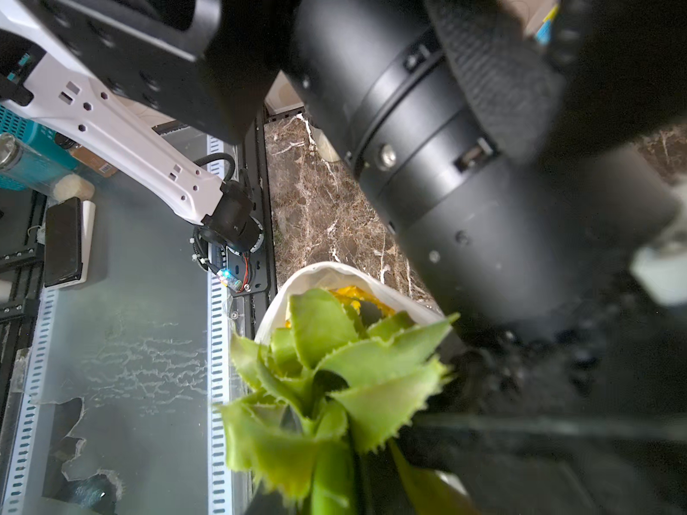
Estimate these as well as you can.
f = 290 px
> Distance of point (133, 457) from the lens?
17.6 inches
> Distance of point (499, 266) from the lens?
2.5 inches
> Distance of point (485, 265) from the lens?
2.6 inches
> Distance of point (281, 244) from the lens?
20.5 inches
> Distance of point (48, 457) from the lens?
18.3 inches
